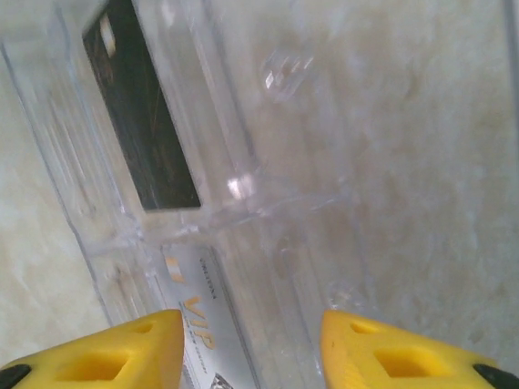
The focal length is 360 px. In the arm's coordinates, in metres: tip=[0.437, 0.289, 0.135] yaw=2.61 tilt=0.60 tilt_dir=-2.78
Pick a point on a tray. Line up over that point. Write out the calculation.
Tray: at (234, 153)
Going straight down, the gripper lands at: (203, 286)
Gap right in the picture: about 0.038 m
Gap up in the picture: about 0.061 m
Picture right, in the arm's axes = (cos(yaw), sin(yaw)) = (cos(2.61), sin(2.61)) = (-0.862, 0.507)
Picture up, in the arm's axes = (-sin(yaw), cos(yaw)) = (-0.507, -0.862)
Move = gap right * picture right + gap up * picture up = 0.038 * (-0.862, 0.507) + 0.061 * (-0.507, -0.862) = (-0.064, -0.033) m
Target = tip + move = (0.437, 0.289) + (-0.064, -0.033) = (0.373, 0.256) m
Length of the move = sqrt((-0.064)^2 + (-0.033)^2) = 0.072 m
Already lined up (within 0.02 m)? 0.072 >= 0.02, so no
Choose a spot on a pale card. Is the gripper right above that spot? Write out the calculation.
Pale card: at (201, 336)
Going straight down, the gripper lands at: (203, 286)
Gap right in the picture: about 0.003 m
Gap up in the picture: about -0.024 m
Picture right, in the arm's axes = (cos(yaw), sin(yaw)) = (cos(2.61), sin(2.61)) = (-0.862, 0.507)
Picture up, in the arm's axes = (-sin(yaw), cos(yaw)) = (-0.507, -0.862)
Move = gap right * picture right + gap up * picture up = 0.003 * (-0.862, 0.507) + (-0.024) * (-0.507, -0.862) = (0.010, 0.022) m
Target = tip + move = (0.437, 0.289) + (0.010, 0.022) = (0.447, 0.311) m
Length of the move = sqrt(0.010^2 + 0.022^2) = 0.024 m
Lined up (within 0.02 m)? 0.024 >= 0.02, so no
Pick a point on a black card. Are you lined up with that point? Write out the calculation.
Black card: at (143, 126)
Going straight down, the gripper lands at: (203, 286)
Gap right in the picture: about -0.021 m
Gap up in the picture: about 0.062 m
Picture right, in the arm's axes = (cos(yaw), sin(yaw)) = (cos(2.61), sin(2.61)) = (-0.862, 0.507)
Picture up, in the arm's axes = (-sin(yaw), cos(yaw)) = (-0.507, -0.862)
Move = gap right * picture right + gap up * picture up = -0.021 * (-0.862, 0.507) + 0.062 * (-0.507, -0.862) = (-0.013, -0.064) m
Target = tip + move = (0.437, 0.289) + (-0.013, -0.064) = (0.424, 0.225) m
Length of the move = sqrt((-0.013)^2 + (-0.064)^2) = 0.065 m
Lined up (within 0.02 m)? 0.065 >= 0.02, so no
